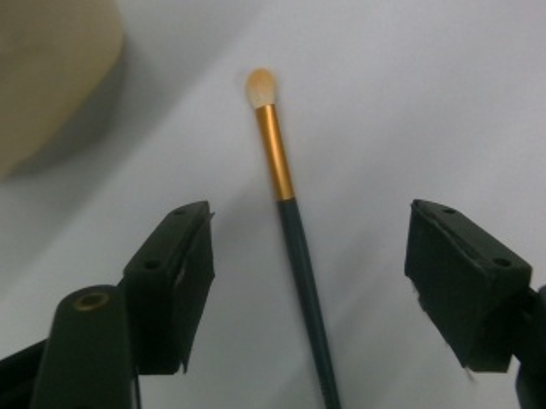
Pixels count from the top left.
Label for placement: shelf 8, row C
(1) Give me the depth of the surface at x=157, y=237. (in mm) Tell me briefly.
Solution: I'd say 80 millimetres.
(2) Which one is closer up, the surface at x=509, y=144 or the surface at x=87, y=120? Tell me briefly.
Solution: It looks like the surface at x=87, y=120 is nearer.
(3) Taking depth into account, what's the distance between the surface at x=478, y=336 and the gold-banded brush @ x=289, y=213, in mm? Tell me briefly.
Solution: approx 79 millimetres
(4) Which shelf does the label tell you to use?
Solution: The label says to use shelf 8.
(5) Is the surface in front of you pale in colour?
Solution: Yes, the surface is white or light grey.
(6) does the camera sit more than 80 millimetres from the gold-banded brush @ x=289, y=213
Answer yes or no.
Solution: yes
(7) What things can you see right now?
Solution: A small brush, a rounded cream object, and black gripper fingers.
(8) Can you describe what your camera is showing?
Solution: A slim brush with a dark handle, gold band and pale tip lies on a white surface between two black gripper fingers, with part of a cream object in the upper left corner.
